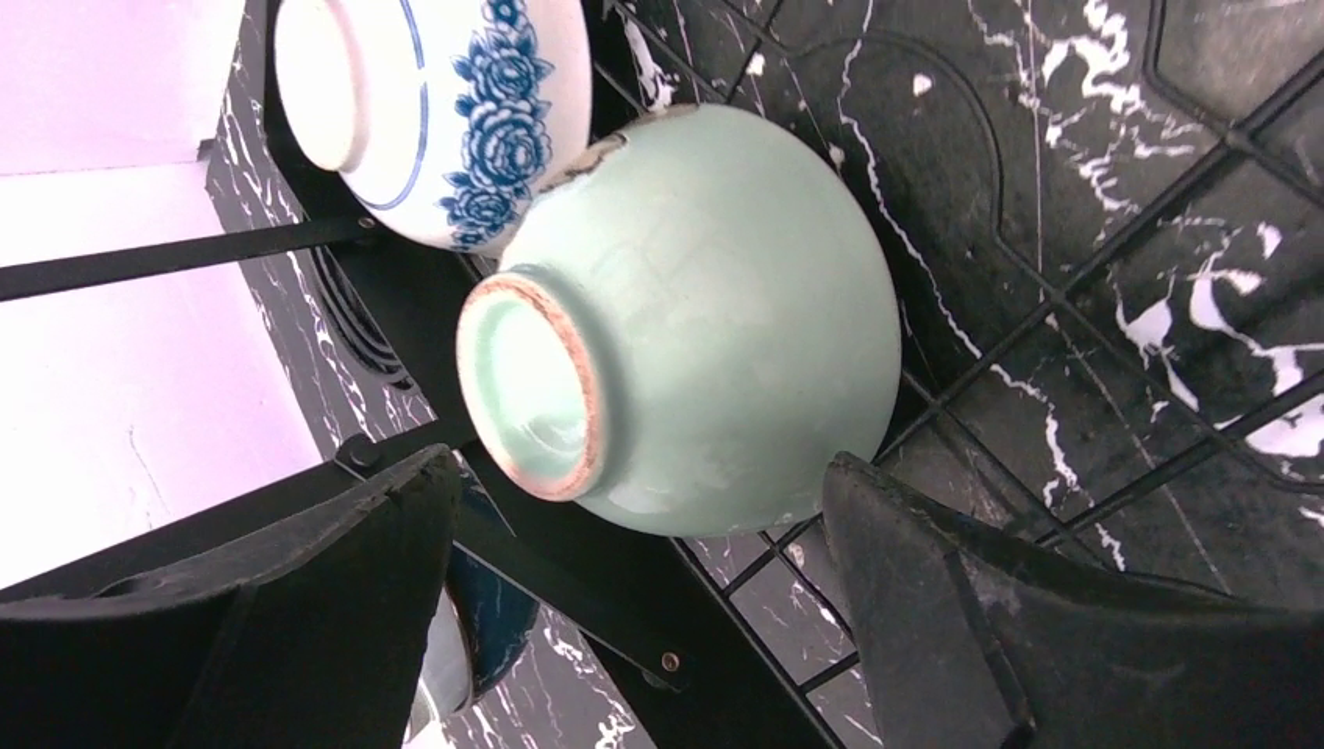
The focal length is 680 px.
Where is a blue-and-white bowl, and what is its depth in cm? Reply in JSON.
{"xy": [434, 86], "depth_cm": 18.1}
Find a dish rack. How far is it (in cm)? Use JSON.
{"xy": [697, 670], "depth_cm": 20.2}
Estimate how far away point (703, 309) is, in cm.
13.2
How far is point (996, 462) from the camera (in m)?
0.172
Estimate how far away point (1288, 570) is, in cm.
13.7
